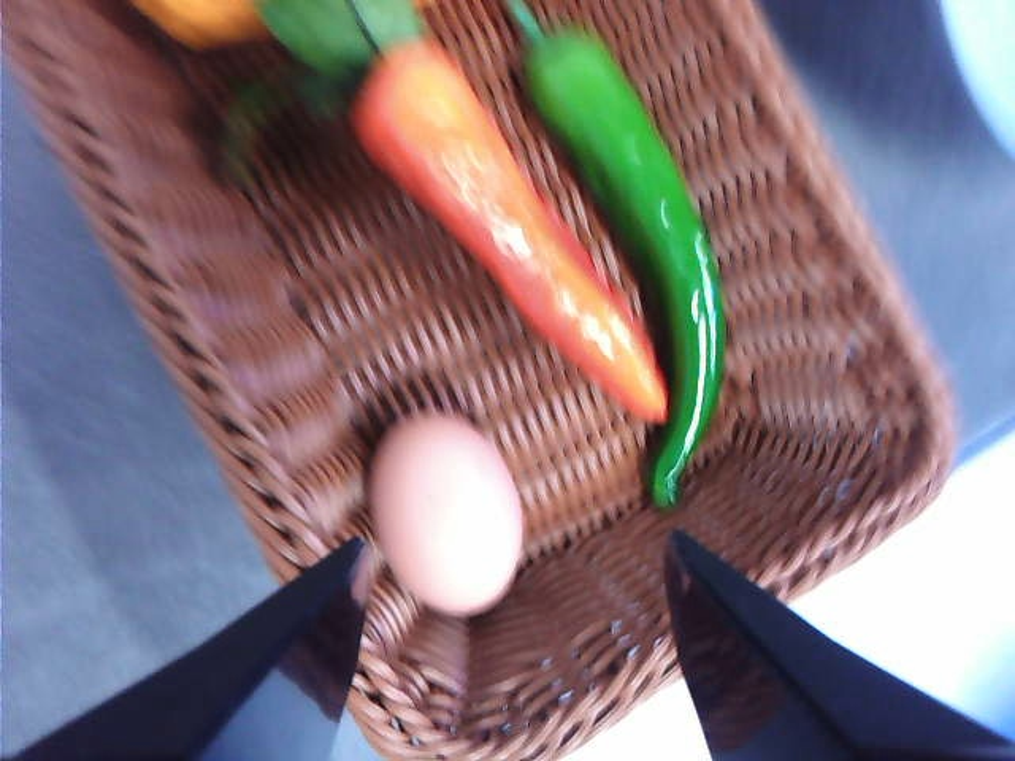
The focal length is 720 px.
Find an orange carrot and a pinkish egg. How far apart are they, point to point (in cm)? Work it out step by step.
Orange carrot: at (508, 222), depth ≈ 22.9 cm
Pinkish egg: at (446, 511), depth ≈ 21.0 cm
Gap across the image ≈ 9.0 cm
Depth gap = 22.9 - 21.0 = 1.9 cm
Distance = sqrt(gap across the image^2 + depth gap^2) = sqrt(9.0^2 + 1.9^2) = 9.2 cm
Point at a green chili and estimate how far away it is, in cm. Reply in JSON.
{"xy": [651, 222], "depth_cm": 23.8}
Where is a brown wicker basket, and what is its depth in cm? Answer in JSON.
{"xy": [208, 317], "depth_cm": 18.9}
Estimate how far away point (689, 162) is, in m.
0.248
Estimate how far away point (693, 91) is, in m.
0.238
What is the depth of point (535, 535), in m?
0.255
